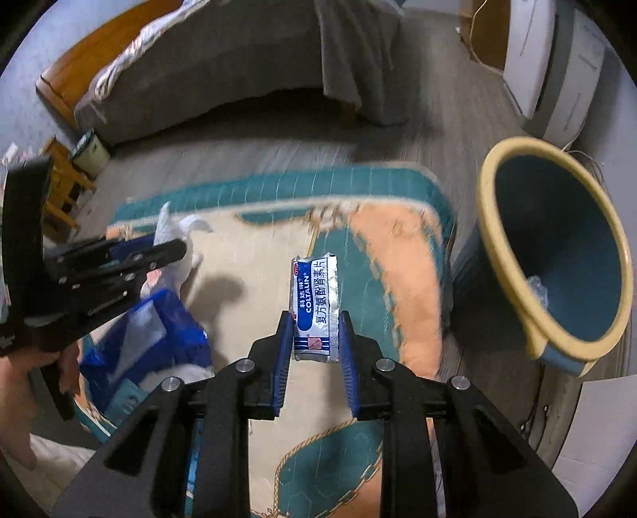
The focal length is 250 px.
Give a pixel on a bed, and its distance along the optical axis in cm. (223, 79), 55.0 cm
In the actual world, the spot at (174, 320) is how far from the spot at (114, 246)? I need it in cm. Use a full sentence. The direct distance between the spot at (174, 320) and the spot at (114, 246) works out to 8.5 cm.
